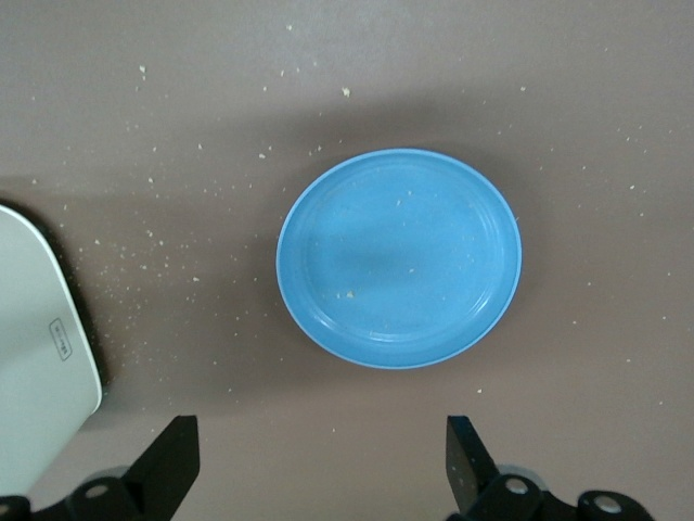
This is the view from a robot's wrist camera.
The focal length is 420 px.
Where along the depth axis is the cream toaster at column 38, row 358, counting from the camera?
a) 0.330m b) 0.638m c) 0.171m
a) 0.330m
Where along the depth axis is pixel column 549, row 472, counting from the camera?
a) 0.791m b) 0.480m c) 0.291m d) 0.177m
b) 0.480m
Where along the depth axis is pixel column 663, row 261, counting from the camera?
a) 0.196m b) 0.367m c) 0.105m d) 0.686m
b) 0.367m
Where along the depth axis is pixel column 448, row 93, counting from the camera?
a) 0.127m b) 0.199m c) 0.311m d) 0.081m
c) 0.311m
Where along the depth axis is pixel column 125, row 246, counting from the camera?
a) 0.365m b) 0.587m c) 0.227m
a) 0.365m
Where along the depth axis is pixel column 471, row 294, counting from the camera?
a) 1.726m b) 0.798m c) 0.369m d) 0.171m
c) 0.369m
